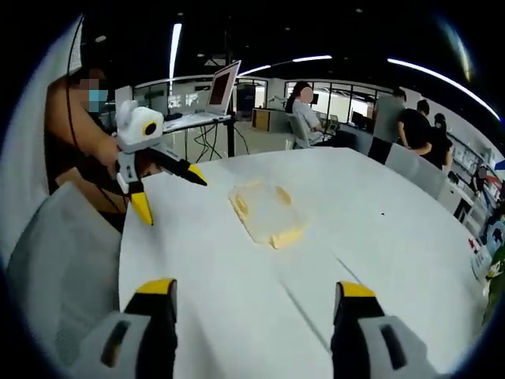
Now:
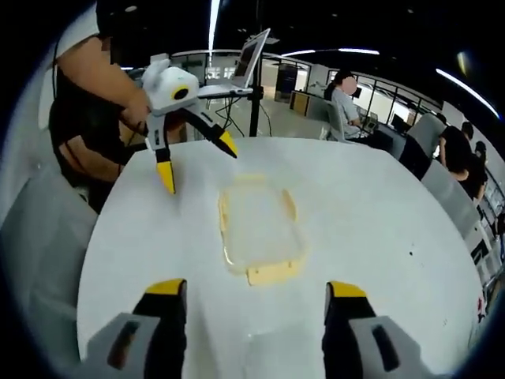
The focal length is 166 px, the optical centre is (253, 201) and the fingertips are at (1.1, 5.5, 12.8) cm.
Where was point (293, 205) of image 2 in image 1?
[287, 195]
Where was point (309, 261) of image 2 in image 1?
[310, 228]
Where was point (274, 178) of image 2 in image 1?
[265, 182]
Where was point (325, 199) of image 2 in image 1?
[308, 189]
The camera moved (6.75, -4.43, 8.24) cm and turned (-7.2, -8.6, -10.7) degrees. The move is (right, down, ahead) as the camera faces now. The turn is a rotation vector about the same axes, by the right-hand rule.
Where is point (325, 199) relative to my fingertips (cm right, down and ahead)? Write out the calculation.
Same point in image 1: (308, 189)
Lens distortion: small
Corrected for the turn = (308, 189) rotated by (7.2, 8.6, 10.7) degrees = (342, 180)
Parallax in y = 180 − 199 = -19 px
Pixels from centre = 180 − 201 = -21 px
Depth = (focal length × move down − pixels from centre × move ahead) ÷ parallax = (166 × (-4.43) − (-21) × 8.24) ÷ (-19) = (-735.38 − (-173.04)) ÷ (-19) = -562.34 ÷ (-19) = 29.6 cm
Right of the camera ≈ 13.8 cm
Down from the camera ≈ -0.4 cm
From the fingertips = (right, down, depth) − fingertips = (13.8, -0.4, 29.6) − (1.1, 5.5, 12.8) = (12.7, -5.9, 16.8) cm
Would the fingertips close on that exact spot? no
